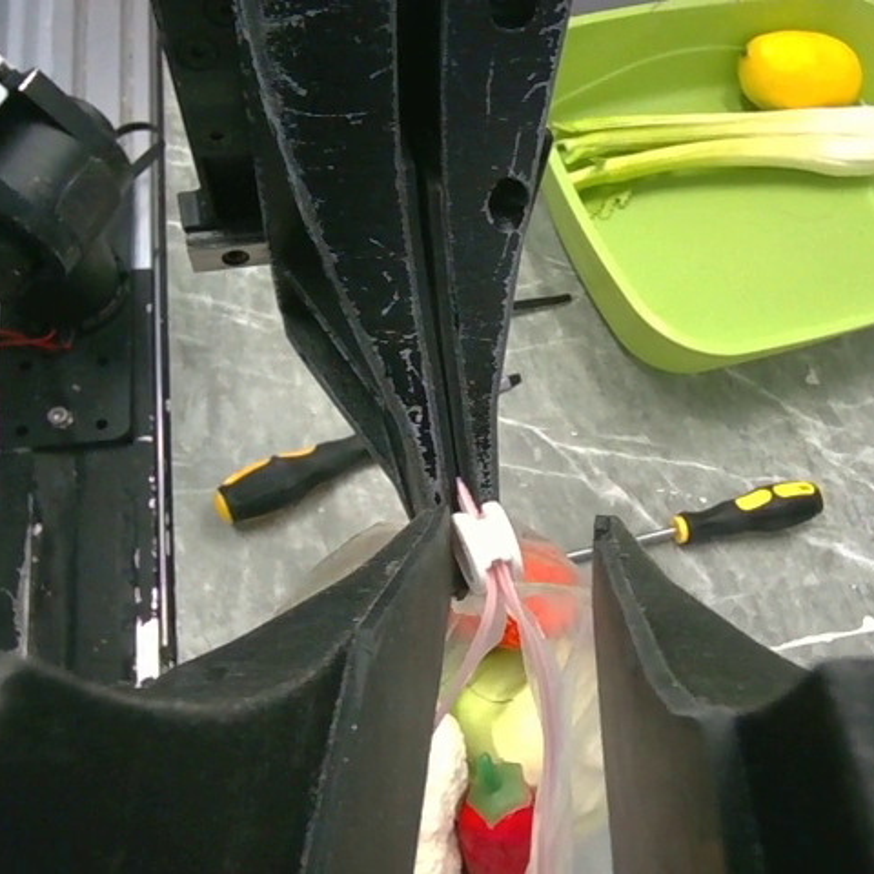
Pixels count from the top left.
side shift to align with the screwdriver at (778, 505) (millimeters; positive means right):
150
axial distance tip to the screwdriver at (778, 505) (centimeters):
20.7
